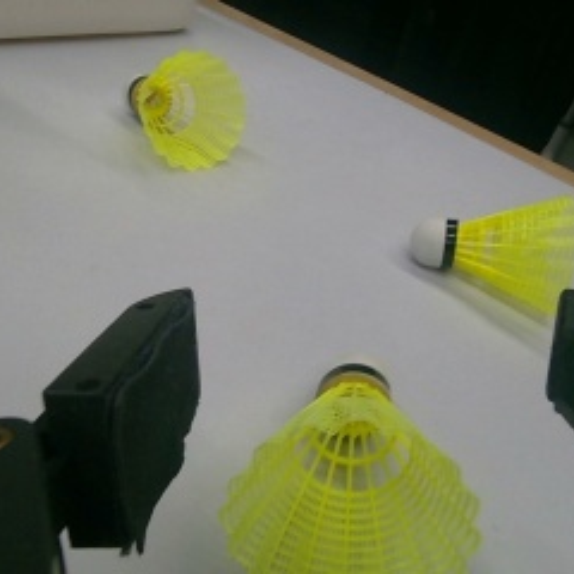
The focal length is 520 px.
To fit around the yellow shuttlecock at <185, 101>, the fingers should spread 6.1 centimetres.
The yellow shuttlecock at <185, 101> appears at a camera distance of 30.4 centimetres.
